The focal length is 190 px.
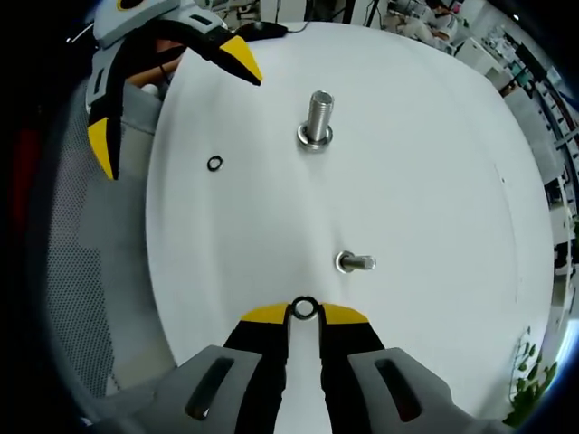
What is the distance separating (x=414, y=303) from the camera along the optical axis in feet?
0.534

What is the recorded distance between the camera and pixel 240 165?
18.6 cm

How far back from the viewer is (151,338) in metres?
0.145

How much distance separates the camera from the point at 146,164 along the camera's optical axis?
20.3 cm

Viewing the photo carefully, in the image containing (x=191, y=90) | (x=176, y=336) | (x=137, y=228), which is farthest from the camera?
(x=191, y=90)

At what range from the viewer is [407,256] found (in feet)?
0.565

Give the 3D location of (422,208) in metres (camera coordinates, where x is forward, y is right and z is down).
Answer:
(0.183, 0.141, -0.014)

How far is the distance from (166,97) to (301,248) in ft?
1.053

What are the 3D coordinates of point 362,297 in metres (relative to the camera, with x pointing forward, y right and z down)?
(0.164, 0.062, 0.073)

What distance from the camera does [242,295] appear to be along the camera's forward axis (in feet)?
0.532

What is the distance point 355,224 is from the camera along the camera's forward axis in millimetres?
177

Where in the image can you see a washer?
(306, 309)

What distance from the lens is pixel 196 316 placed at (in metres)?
0.156

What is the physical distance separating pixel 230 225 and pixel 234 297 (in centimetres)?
6.7

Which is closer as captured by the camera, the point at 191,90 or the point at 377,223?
the point at 377,223

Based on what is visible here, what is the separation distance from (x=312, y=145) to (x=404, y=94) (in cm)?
20.6

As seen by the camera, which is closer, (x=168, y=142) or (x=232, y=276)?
(x=232, y=276)

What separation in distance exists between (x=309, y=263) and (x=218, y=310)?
99 millimetres
